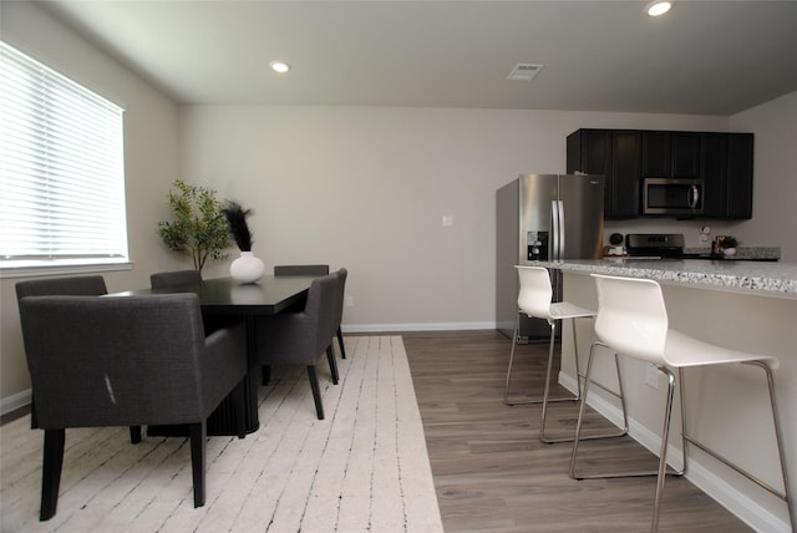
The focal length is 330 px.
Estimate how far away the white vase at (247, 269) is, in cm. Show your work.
Edges: (229, 267), (265, 267)
Actual span: about 24.5 cm
Span in the image = 265 - 229 = 36 px
Distance = focal length * actual span / span in the image = 330 * 24.5 / 36 = 224.6 cm
